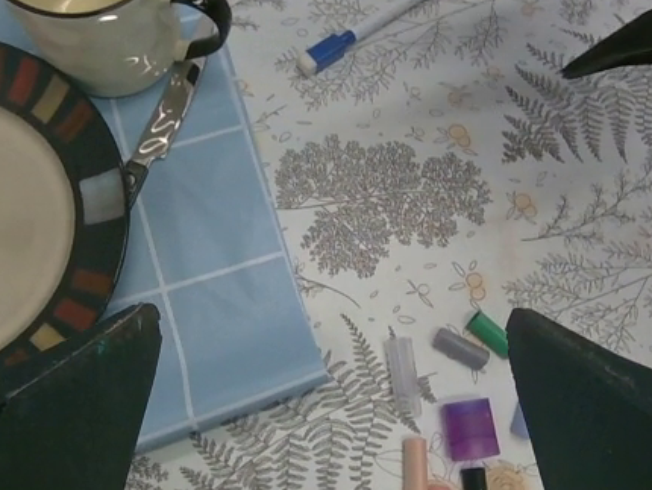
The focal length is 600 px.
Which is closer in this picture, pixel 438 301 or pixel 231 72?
pixel 438 301

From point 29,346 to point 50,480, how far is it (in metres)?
0.235

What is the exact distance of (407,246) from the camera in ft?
1.161

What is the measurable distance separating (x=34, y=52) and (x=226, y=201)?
147mm

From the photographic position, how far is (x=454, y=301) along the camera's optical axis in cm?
34.7

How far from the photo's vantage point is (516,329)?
0.144m

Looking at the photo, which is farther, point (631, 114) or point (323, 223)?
point (631, 114)

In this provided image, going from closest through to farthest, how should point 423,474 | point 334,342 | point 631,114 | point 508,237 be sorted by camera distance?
1. point 423,474
2. point 334,342
3. point 508,237
4. point 631,114

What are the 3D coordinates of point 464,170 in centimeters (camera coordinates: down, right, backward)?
(-4.6, 8.7, -36.9)

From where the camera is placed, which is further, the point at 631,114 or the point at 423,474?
the point at 631,114

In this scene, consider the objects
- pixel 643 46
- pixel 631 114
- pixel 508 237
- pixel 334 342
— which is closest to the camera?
pixel 643 46

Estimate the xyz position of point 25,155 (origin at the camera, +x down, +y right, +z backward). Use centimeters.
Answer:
(-5.0, -16.9, -33.6)

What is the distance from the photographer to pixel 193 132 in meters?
0.360

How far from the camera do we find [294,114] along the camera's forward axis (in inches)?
14.59

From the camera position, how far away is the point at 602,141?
38.2 centimetres

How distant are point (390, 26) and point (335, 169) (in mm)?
109

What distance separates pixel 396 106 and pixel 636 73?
0.170 meters

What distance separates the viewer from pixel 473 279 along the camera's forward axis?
35.2cm

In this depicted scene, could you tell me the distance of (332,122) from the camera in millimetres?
371

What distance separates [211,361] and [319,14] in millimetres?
232

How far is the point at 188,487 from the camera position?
1.020 ft

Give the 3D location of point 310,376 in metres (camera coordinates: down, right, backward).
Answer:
(0.067, -0.008, -0.302)

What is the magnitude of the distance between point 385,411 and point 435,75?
21.4 centimetres
